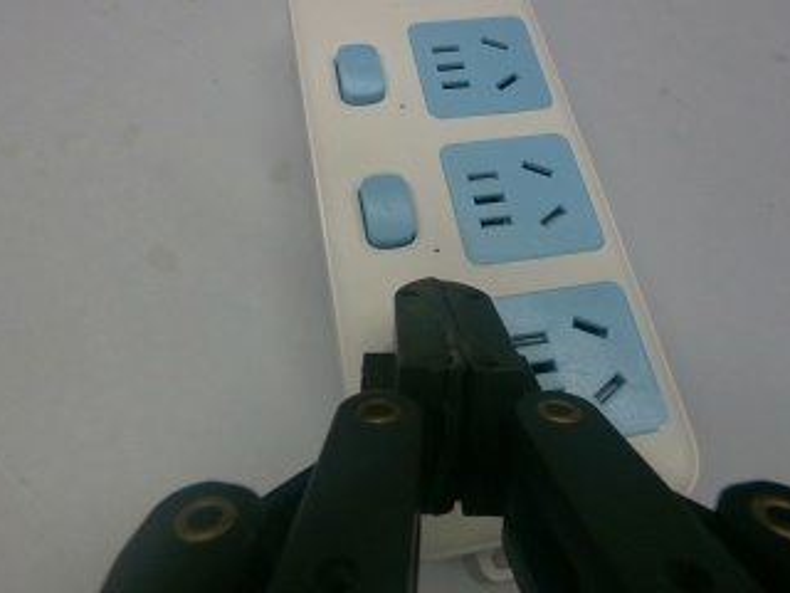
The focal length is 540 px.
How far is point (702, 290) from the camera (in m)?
0.158
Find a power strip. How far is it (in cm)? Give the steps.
Position in the image: (460, 196)
Opposite edges: (329, 269), (615, 228)
Size in the image = √((615 − 329)² + (269 − 228)²) = 289 px
Real size ≈ 6.9 cm
Distance = focal length × real size / size in the image = 540 × 6.9 / 289 = 12.9 cm
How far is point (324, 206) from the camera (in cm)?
12.6
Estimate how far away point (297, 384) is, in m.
0.139
